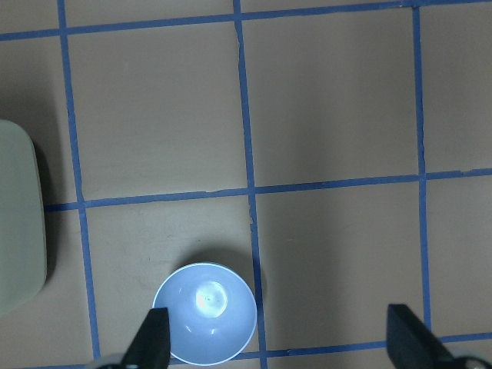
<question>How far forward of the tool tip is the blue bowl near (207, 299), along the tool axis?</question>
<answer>33.6 centimeters</answer>
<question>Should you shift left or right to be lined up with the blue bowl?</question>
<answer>left</answer>
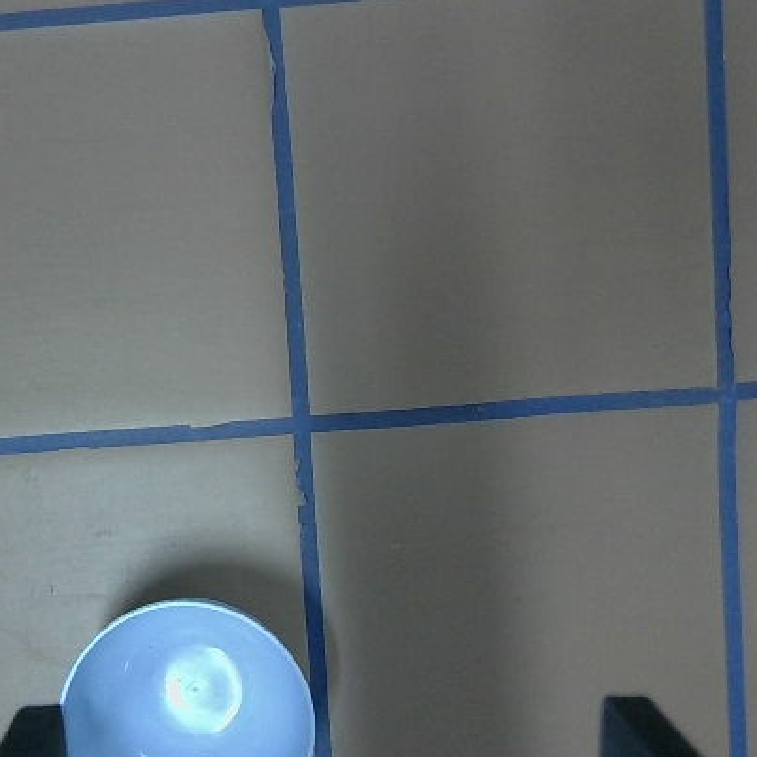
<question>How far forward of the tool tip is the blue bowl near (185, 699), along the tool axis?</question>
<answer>33.7 centimeters</answer>
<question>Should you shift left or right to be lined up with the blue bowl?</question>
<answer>left</answer>
